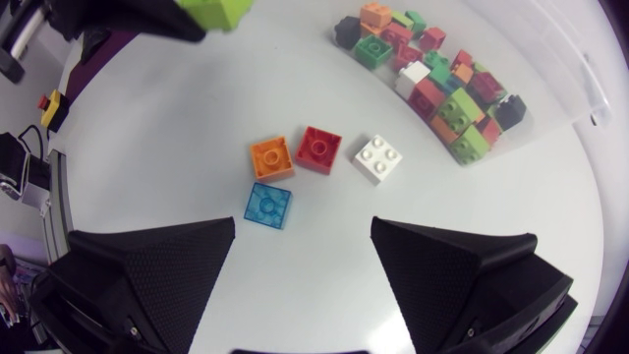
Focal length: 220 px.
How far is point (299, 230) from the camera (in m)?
0.188
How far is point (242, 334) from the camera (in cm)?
15.7
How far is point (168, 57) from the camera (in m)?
0.277
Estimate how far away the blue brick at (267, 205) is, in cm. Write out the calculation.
Actual size ≈ 3.3 cm
Opposite edges: (248, 200), (287, 211)
Apparent size = √((287 - 248)² + (211 - 200)²) = 41 px
Depth = focal length · actual size / apparent size = 220 · 3.3 / 41 = 17.7 cm
